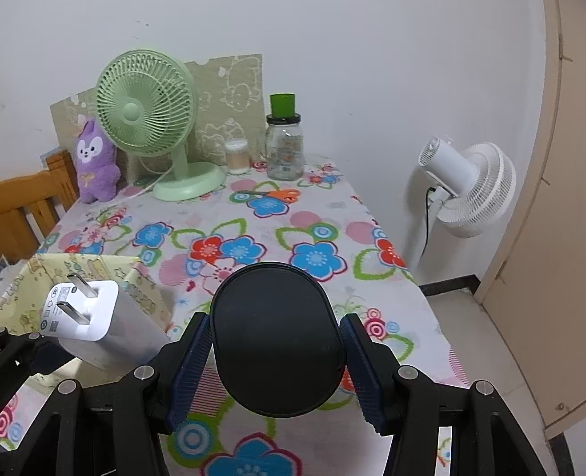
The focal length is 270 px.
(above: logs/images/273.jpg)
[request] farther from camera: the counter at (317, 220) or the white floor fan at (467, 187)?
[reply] white floor fan
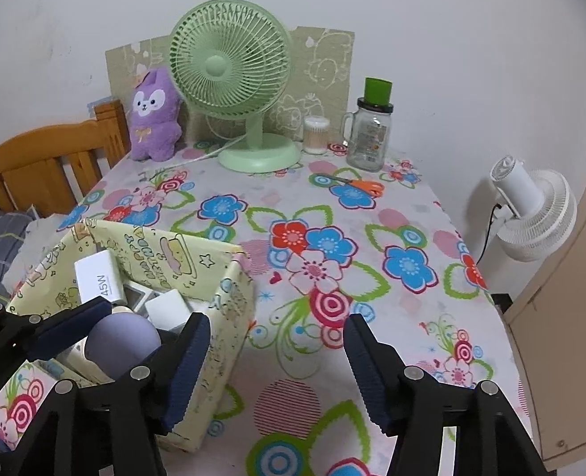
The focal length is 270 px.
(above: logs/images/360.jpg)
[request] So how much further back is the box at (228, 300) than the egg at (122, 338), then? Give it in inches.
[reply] 2.9
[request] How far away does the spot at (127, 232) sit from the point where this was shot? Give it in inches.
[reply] 8.9
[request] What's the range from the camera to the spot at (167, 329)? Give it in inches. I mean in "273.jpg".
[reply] 11.3
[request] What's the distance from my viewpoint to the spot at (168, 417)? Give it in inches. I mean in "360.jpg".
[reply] 2.3
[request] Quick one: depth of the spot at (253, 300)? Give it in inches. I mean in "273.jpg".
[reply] 4.8
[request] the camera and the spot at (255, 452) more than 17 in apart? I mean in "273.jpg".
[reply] no
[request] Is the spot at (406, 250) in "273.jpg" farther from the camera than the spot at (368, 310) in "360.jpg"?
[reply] yes
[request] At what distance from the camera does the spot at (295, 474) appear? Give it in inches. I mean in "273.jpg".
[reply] 6.5
